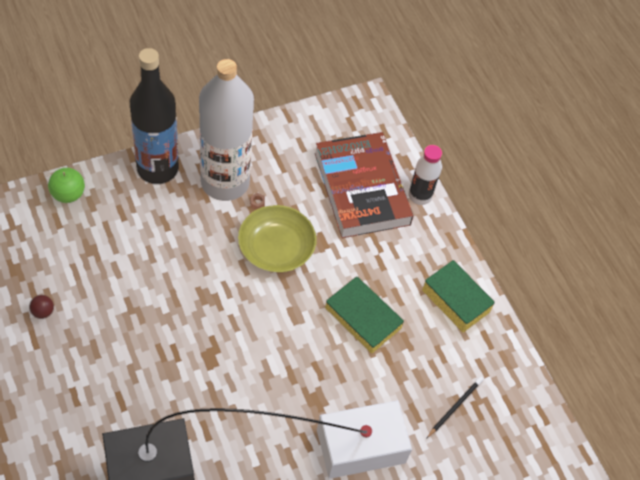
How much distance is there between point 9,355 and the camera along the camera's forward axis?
1692 mm

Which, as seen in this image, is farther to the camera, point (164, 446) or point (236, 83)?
point (236, 83)

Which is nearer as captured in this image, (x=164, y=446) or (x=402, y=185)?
(x=164, y=446)

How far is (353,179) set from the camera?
74.33 inches

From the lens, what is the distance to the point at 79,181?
1.819 m

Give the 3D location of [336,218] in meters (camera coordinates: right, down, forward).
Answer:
(0.029, -0.038, 1.877)

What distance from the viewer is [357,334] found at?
1.743m

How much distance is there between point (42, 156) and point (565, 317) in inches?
60.84

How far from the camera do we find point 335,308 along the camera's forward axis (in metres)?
1.755

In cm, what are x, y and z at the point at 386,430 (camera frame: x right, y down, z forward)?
(10.1, 29.0, 161.1)

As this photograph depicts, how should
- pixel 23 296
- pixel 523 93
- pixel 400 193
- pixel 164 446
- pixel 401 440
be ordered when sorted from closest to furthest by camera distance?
pixel 164 446
pixel 401 440
pixel 23 296
pixel 400 193
pixel 523 93

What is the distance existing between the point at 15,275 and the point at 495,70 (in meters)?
2.002

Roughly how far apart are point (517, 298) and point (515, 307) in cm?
3.0

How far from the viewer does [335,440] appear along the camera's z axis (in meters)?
1.596

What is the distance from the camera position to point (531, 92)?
10.890ft

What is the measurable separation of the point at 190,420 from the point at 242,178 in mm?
436

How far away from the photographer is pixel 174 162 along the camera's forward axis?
1860mm
